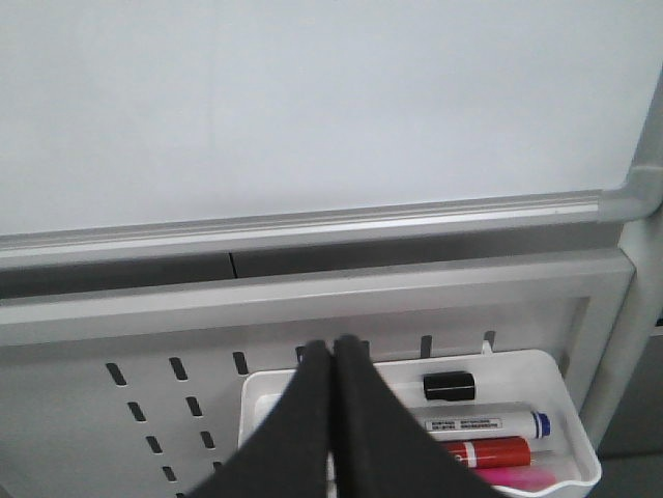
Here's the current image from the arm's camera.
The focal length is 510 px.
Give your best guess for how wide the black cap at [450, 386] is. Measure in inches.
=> Roughly 0.7 in.
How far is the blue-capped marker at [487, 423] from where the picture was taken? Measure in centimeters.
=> Roughly 32.3 cm.
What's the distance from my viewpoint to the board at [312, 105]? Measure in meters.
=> Roughly 0.246 m.
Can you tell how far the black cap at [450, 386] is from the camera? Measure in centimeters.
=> Roughly 33.4 cm.
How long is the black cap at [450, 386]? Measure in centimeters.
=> Roughly 3.3 cm.
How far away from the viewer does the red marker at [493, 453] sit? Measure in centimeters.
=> Roughly 31.3 cm.
